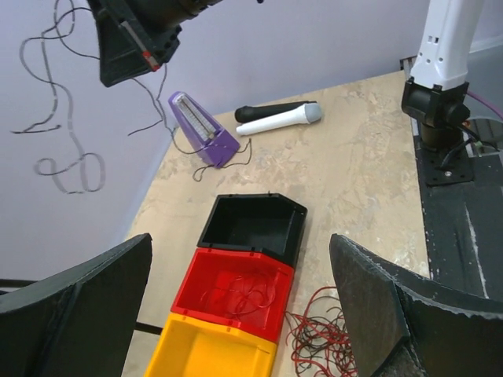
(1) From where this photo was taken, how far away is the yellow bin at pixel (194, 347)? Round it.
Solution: approx. 54 cm
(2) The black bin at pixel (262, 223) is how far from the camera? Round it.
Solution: approx. 64 cm
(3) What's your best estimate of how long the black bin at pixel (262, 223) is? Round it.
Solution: approx. 18 cm
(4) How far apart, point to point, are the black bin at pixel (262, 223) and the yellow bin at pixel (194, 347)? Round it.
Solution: approx. 26 cm
